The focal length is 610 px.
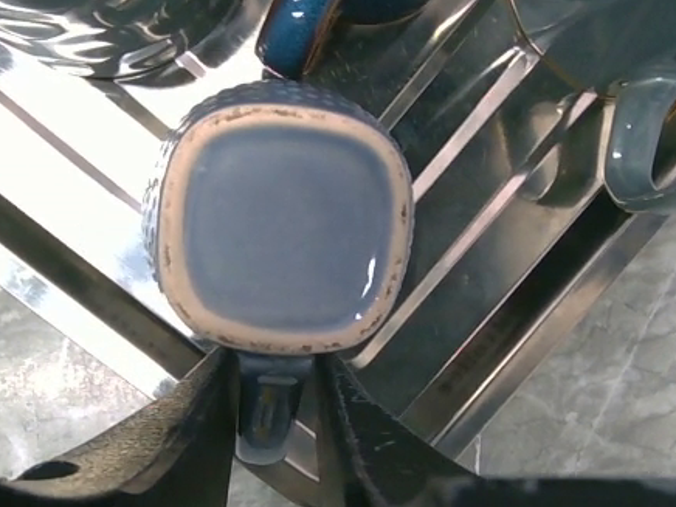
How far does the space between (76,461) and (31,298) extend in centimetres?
11.6

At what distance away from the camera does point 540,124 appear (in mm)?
199

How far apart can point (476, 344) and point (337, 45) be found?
10.5cm

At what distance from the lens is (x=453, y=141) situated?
7.72 inches

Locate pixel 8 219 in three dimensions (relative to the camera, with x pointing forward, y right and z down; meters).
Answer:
(0.179, -0.100, -0.010)

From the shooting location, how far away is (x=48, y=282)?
176 mm

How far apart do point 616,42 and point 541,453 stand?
133 mm

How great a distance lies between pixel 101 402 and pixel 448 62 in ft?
0.507

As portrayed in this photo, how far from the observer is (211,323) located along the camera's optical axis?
0.342 ft

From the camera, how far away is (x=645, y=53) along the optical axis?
162mm

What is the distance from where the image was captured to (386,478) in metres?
0.072

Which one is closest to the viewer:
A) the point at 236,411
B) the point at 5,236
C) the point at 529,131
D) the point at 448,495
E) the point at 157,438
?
the point at 448,495

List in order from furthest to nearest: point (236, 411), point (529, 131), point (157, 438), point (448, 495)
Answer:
point (529, 131) → point (236, 411) → point (157, 438) → point (448, 495)

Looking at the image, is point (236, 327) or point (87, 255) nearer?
point (236, 327)

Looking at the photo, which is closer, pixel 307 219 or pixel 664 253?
pixel 307 219

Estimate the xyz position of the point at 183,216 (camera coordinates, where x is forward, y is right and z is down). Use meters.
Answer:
(0.100, -0.026, -0.006)

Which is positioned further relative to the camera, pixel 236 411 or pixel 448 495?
pixel 236 411

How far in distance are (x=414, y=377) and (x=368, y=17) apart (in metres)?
0.112

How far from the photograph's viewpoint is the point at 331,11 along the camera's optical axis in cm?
14.6

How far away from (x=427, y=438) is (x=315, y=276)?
11.6cm

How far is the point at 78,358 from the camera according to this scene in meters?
0.189

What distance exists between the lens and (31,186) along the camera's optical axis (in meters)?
0.181

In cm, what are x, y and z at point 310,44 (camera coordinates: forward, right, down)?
(14.9, -0.7, -5.0)
